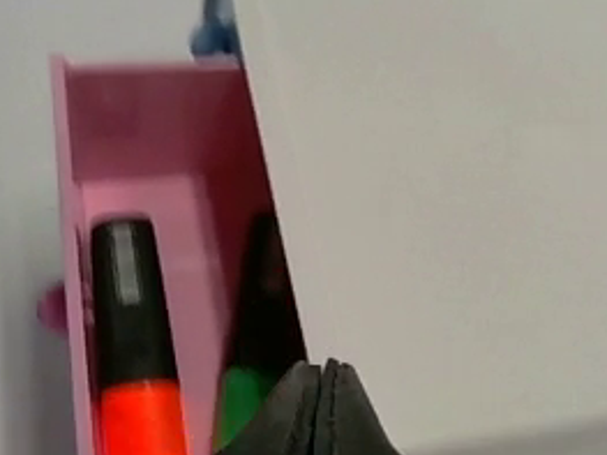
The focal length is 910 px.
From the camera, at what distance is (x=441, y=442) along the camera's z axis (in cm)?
25.6

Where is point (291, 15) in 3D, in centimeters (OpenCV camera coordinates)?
(-0.4, -7.6, 33.3)

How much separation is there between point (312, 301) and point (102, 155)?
12.8 cm

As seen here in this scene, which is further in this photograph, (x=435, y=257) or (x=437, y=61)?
(x=437, y=61)

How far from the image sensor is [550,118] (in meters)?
0.327

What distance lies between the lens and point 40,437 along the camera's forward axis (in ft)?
1.314

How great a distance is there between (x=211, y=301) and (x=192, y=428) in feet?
0.175

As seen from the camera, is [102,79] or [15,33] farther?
[15,33]

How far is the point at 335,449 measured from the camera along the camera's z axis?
0.104m

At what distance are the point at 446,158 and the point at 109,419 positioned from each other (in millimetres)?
145

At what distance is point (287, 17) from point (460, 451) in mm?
166

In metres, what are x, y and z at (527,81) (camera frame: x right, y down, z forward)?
(0.083, -0.054, 0.335)

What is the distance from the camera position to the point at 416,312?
277 millimetres

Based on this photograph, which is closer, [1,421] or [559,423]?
[559,423]

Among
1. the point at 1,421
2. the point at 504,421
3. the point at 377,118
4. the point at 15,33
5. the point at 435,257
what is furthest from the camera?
the point at 15,33

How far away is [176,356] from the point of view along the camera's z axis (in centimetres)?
33.7

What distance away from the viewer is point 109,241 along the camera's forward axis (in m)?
0.342

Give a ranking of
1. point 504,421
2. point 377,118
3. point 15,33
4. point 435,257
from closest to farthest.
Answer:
point 504,421, point 435,257, point 377,118, point 15,33

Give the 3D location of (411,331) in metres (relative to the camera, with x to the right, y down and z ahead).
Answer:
(0.033, 0.032, 0.273)

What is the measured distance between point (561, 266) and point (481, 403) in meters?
0.059

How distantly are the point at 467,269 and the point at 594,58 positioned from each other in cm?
11.4

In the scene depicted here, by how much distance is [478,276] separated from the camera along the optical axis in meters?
0.287

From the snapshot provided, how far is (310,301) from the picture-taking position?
27.3 centimetres
